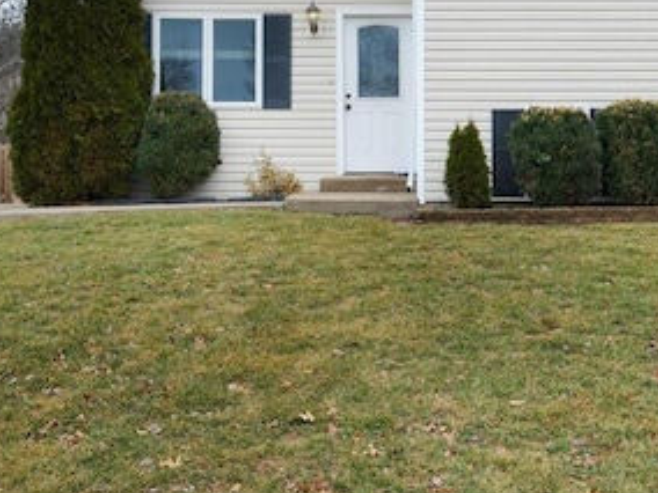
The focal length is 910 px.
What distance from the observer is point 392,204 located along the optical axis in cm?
954

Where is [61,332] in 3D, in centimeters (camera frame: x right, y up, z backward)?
(-167, -53, -596)

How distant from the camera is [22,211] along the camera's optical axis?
10.7 metres

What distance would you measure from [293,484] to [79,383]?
1760 millimetres

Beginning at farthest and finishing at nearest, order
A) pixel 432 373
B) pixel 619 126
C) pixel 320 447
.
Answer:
pixel 619 126
pixel 432 373
pixel 320 447

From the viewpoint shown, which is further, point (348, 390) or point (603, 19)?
point (603, 19)

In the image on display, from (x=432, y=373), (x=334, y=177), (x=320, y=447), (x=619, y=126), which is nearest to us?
(x=320, y=447)

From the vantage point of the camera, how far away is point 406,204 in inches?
375

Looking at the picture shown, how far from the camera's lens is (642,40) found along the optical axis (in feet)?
33.7

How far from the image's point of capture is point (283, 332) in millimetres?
5780

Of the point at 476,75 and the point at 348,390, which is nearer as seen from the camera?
the point at 348,390

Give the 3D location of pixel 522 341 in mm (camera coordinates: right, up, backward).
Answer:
(1192, -580, -5552)

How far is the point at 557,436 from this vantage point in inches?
168

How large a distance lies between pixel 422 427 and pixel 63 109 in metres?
8.47

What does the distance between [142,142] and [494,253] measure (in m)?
5.72

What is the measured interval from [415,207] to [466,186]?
1.90 feet

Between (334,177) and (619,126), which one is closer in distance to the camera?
(619,126)

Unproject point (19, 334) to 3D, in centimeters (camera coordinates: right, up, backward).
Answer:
(-193, -54, -597)

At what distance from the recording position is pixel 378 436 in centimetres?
435

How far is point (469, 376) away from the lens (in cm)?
506

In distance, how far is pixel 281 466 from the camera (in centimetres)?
411

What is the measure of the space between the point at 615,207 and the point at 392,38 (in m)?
4.13

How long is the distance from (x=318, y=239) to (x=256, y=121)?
427cm
